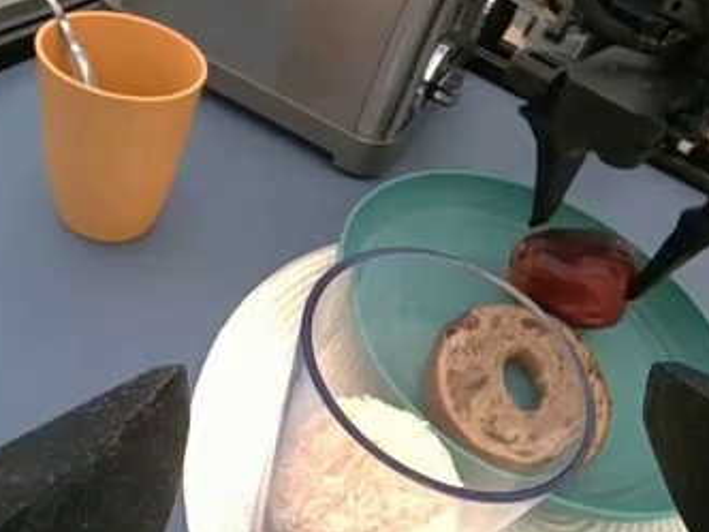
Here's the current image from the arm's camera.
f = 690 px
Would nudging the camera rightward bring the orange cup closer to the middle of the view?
no

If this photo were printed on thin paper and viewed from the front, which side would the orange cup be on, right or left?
left

